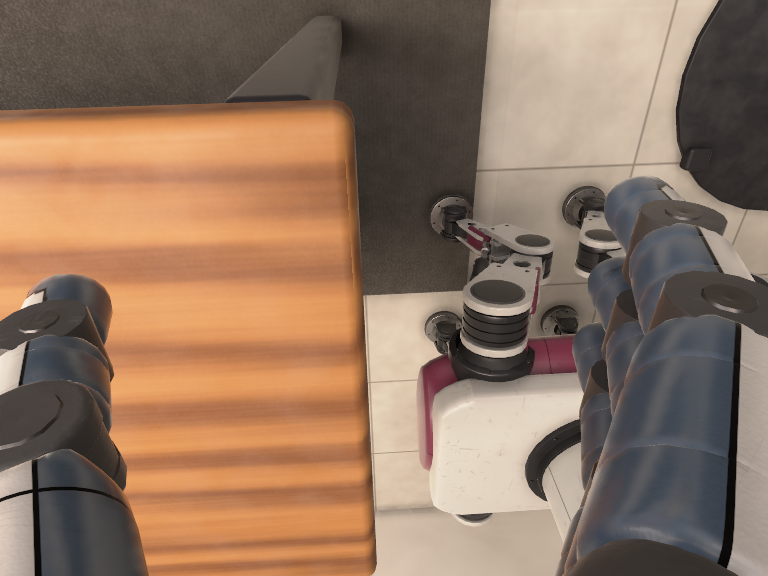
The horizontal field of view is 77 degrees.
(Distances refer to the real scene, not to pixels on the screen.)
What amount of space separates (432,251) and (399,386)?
44.3 cm

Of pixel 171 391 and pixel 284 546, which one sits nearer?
pixel 171 391

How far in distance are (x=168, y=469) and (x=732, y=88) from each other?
1.166 metres

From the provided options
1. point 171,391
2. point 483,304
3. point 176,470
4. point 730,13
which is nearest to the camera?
point 171,391

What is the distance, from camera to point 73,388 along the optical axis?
8.9 cm

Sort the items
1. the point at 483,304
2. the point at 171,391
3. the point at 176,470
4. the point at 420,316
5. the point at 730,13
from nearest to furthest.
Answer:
1. the point at 171,391
2. the point at 176,470
3. the point at 483,304
4. the point at 730,13
5. the point at 420,316

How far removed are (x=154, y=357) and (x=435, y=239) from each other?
87.8 centimetres

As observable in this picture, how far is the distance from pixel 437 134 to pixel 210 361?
81.0 centimetres

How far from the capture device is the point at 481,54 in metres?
0.906

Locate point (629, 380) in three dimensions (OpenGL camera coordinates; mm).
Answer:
(34, -13, -66)

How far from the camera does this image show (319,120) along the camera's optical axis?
0.218 metres

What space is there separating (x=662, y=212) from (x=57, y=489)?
0.390 ft

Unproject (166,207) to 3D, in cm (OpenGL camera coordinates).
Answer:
(-10.5, 3.9, -23.3)

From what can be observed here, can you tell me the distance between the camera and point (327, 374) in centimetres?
29.6

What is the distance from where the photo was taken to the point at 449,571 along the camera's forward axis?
4.916ft

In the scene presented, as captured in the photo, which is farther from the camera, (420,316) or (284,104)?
(420,316)

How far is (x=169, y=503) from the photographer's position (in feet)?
1.160

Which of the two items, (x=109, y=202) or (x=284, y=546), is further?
(x=284, y=546)

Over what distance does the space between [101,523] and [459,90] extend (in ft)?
3.222

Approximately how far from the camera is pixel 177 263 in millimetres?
249

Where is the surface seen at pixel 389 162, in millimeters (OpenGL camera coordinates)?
(11, 262, -1007)

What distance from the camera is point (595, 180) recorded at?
3.510 feet

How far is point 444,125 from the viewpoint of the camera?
3.190ft
